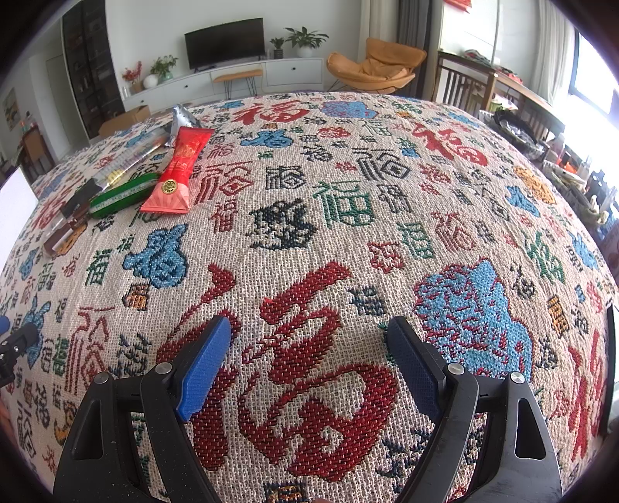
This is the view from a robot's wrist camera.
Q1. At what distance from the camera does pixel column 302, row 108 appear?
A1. I'd say 12.8 inches.

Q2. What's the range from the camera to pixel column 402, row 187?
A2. 7.5 inches, roughly.

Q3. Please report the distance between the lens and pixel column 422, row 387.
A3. 2.7 inches.

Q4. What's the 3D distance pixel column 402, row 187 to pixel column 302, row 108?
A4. Best guess: 9.3 inches.

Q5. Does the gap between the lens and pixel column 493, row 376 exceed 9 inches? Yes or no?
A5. No.

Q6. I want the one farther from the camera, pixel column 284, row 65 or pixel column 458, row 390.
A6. Pixel column 284, row 65 is deeper.

